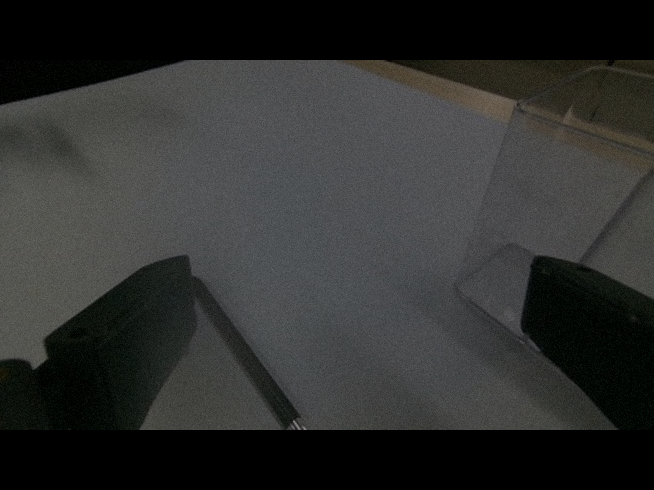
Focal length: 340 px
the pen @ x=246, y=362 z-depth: 15.8 centimetres
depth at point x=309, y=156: 28.8 centimetres
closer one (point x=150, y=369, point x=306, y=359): Point x=150, y=369
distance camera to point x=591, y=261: 11.3 centimetres
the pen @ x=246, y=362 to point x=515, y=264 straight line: 12.8 centimetres
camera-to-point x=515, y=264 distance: 14.1 centimetres
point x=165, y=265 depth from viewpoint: 7.7 centimetres
